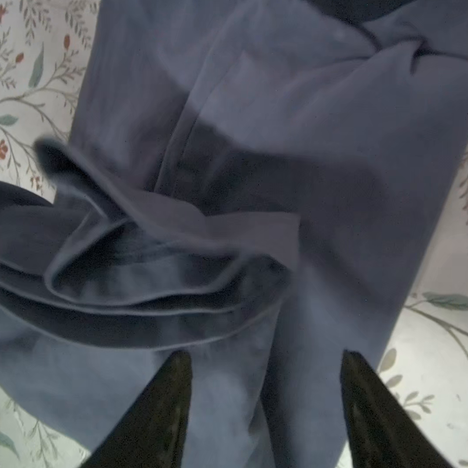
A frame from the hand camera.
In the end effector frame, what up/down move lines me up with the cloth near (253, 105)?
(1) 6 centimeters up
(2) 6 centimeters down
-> 1
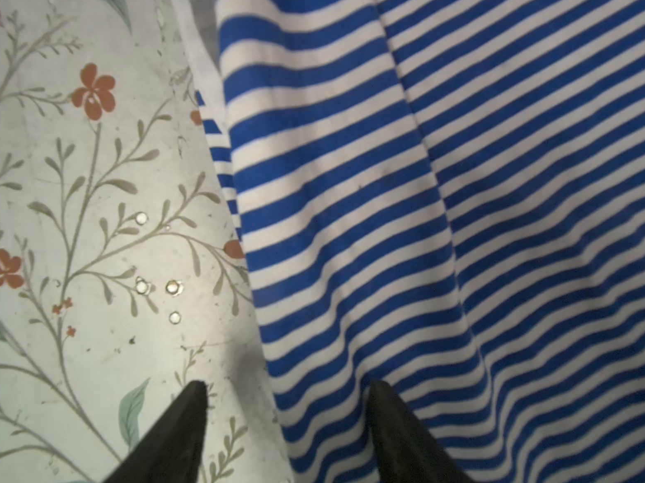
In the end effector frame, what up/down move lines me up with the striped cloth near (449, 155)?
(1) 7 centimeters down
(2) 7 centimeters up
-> 2
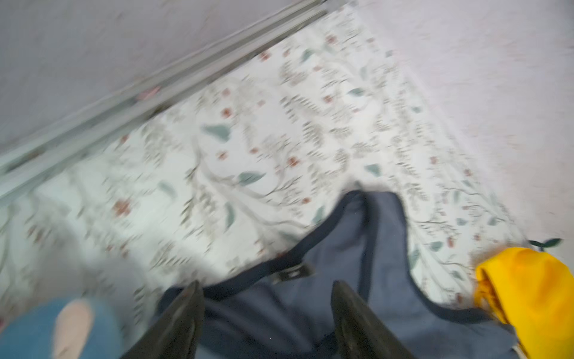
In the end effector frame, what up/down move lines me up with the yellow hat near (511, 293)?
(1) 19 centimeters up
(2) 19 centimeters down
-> 2
